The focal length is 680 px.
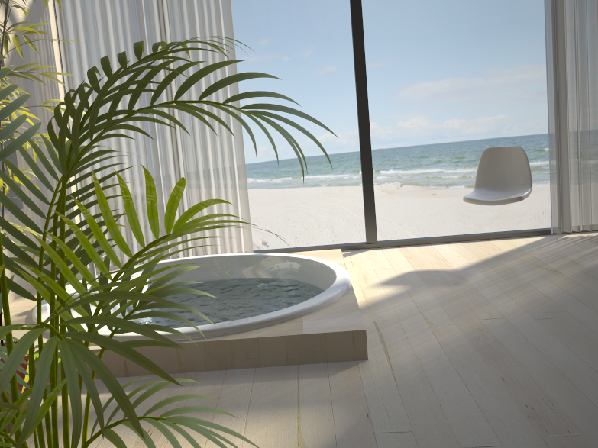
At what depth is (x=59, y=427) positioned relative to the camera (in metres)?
2.31

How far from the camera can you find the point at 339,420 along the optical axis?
2.20 metres

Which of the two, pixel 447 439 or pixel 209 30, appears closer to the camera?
pixel 447 439

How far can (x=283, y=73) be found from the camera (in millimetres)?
14672

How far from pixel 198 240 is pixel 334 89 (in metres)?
10.6

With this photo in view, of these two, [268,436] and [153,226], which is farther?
[268,436]

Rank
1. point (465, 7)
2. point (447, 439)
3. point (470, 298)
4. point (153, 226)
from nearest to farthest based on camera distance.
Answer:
point (153, 226) < point (447, 439) < point (470, 298) < point (465, 7)

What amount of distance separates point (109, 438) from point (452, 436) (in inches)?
50.2

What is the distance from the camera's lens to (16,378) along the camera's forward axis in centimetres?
118

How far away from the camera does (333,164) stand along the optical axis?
49.3ft

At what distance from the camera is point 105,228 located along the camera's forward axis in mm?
4758

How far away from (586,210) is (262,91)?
4093mm

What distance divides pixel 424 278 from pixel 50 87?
8.86 ft

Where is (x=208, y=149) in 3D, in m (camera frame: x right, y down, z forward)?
(-0.63, -0.51, 4.63)

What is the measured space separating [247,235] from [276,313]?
1912 mm

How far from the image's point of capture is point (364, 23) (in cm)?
1454

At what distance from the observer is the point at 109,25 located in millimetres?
4511

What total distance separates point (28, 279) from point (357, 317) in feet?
6.28

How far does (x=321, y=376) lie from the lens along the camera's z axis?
8.47ft

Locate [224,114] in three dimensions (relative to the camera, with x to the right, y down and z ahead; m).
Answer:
(-0.51, -0.76, 4.64)

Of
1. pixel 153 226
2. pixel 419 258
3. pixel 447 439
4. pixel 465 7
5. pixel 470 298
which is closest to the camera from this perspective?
pixel 153 226

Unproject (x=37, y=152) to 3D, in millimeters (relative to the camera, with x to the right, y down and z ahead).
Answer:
(-548, -150, 1396)
